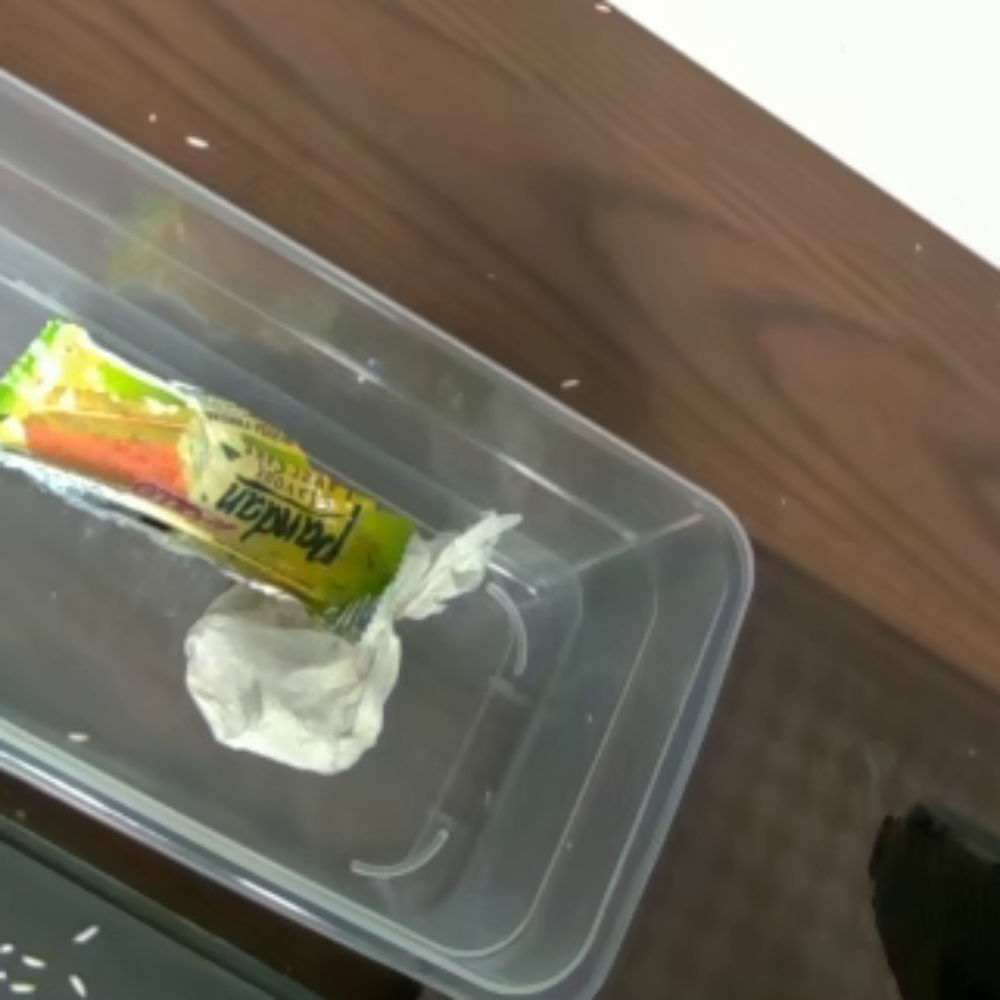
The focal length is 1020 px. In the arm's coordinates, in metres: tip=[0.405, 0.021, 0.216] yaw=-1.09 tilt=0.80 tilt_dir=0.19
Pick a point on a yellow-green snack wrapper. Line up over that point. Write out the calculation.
Yellow-green snack wrapper: at (147, 453)
Spot straight below the gripper: (201, 835)
Offset right in the image ~ -0.024 m
Offset up in the image ~ 0.108 m
Image right, in the arm's axes = (cos(yaw), sin(yaw)) = (cos(-1.09), sin(-1.09)) = (0.462, -0.887)
Image up, in the arm's axes = (-sin(yaw), cos(yaw)) = (0.887, 0.462)
Move = offset right * image right + offset up * image up = -0.024 * (0.462, -0.887) + 0.108 * (0.887, 0.462) = (0.085, 0.071) m
New position = tip + move = (0.405, 0.021) + (0.085, 0.071) = (0.490, 0.092) m
Length of the move = sqrt(0.085**2 + 0.071**2) = 0.111 m
Already lined up (within 0.02 m)? 0.111 >= 0.02, so no
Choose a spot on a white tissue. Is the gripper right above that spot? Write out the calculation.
White tissue: at (288, 680)
Spot straight below the gripper: (201, 835)
Offset right in the image ~ 0.020 m
Offset up in the image ~ 0.042 m
Image right, in the arm's axes = (cos(yaw), sin(yaw)) = (cos(-1.09), sin(-1.09)) = (0.462, -0.887)
Image up, in the arm's axes = (-sin(yaw), cos(yaw)) = (0.887, 0.462)
Move = offset right * image right + offset up * image up = 0.020 * (0.462, -0.887) + 0.042 * (0.887, 0.462) = (0.046, 0.002) m
New position = tip + move = (0.405, 0.021) + (0.046, 0.002) = (0.451, 0.023) m
Length of the move = sqrt(0.046**2 + 0.002**2) = 0.046 m
Lined up (within 0.02 m)? 0.046 >= 0.02, so no
